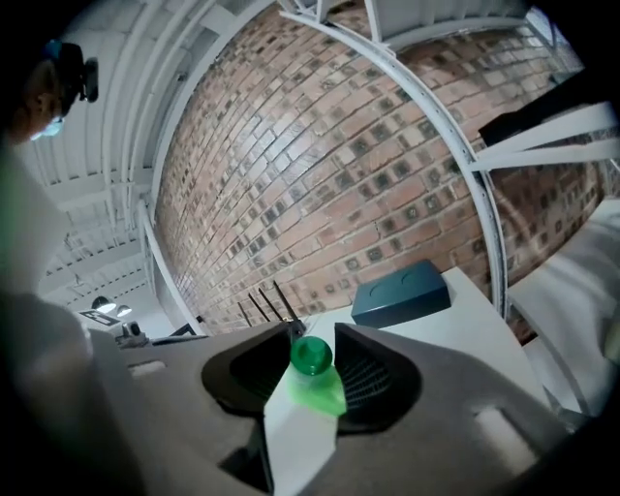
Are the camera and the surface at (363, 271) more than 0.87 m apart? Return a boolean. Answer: False
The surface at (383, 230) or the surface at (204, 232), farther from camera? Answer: Looks like the surface at (204, 232).
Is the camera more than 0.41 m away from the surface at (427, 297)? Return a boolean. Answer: False
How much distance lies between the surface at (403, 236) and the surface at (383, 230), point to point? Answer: They're about 0.06 m apart.
